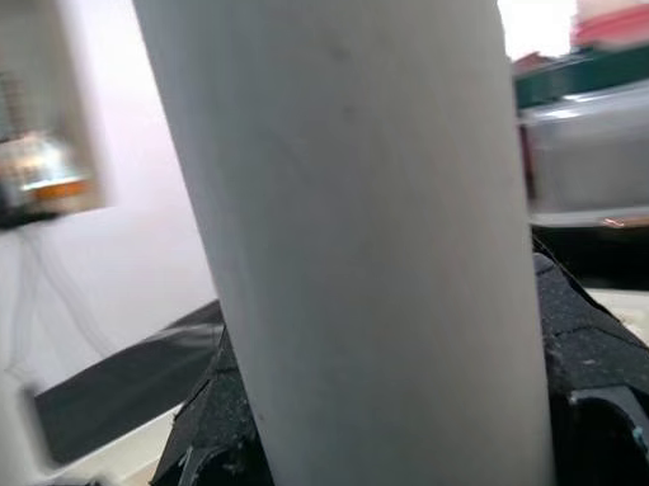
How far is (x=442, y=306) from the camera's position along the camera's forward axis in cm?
5.4

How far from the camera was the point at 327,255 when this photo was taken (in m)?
0.054

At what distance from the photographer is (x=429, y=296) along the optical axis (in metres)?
0.054

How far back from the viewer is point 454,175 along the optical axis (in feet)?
0.177

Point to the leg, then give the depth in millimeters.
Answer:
[349,202], 53 millimeters

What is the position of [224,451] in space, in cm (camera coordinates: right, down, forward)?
(-1.1, 2.4, 6.1)

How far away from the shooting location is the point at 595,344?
64 millimetres

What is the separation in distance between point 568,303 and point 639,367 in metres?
0.013

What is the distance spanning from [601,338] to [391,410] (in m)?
0.031

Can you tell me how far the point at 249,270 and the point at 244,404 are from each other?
2.0 cm

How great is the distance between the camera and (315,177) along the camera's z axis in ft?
0.172

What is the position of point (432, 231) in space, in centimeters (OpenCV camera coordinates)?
(1.1, -0.1, 5.4)

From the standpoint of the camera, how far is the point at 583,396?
0.057 meters

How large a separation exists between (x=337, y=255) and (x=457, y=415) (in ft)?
0.069

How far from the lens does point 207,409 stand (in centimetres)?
6.8
